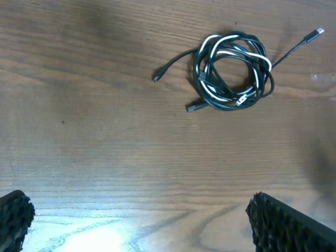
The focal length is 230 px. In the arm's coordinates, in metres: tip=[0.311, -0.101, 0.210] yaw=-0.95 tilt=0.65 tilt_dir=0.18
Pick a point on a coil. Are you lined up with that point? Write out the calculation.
Coil: at (204, 70)
Where the gripper would land if it went straight down: (90, 171)
Error right in the image ≈ 0.159 m
Error up in the image ≈ 0.148 m
Image right, in the arm's axes = (cos(yaw), sin(yaw)) = (cos(-0.95), sin(-0.95)) = (0.582, -0.813)
Image up, in the arm's axes = (-sin(yaw), cos(yaw)) = (0.813, 0.582)
Move = error right · image right + error up · image up = 0.159 · (0.582, -0.813) + 0.148 · (0.813, 0.582) = (0.213, -0.043) m
Goal = tip + move = (0.311, -0.101) + (0.213, -0.043) = (0.524, -0.144) m
Length of the move = √(0.213² + (-0.043)²) = 0.217 m
Lined up (within 0.02 m)? 0.217 ≥ 0.02, so no
